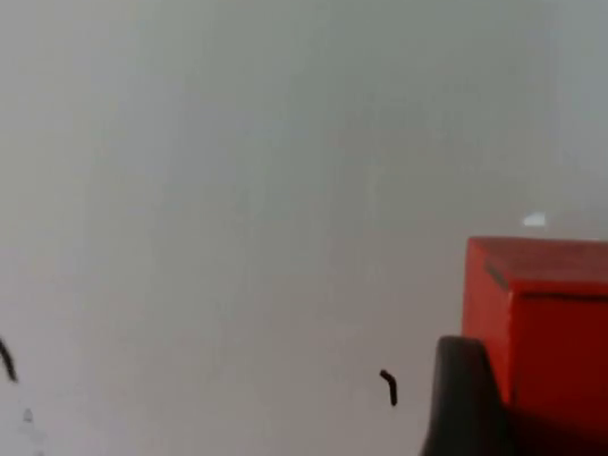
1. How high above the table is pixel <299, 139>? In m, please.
About 0.000 meters.
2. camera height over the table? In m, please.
About 0.165 meters.
